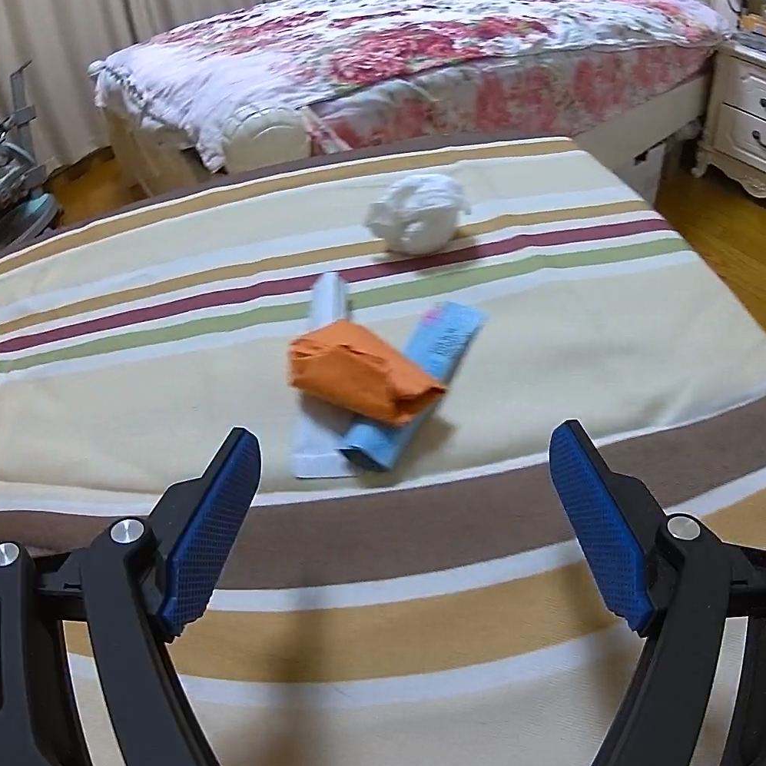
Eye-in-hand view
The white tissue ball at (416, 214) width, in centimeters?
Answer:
The white tissue ball at (416, 214): about 4.6 centimeters.
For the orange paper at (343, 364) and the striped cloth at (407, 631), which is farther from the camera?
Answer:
The orange paper is more distant.
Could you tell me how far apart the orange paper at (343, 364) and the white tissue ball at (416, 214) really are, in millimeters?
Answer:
That's roughly 92 millimeters.
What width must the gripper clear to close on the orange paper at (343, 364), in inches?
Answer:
1.1 inches wide.
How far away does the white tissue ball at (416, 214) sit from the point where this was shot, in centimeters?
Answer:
I'd estimate 21.7 centimeters.
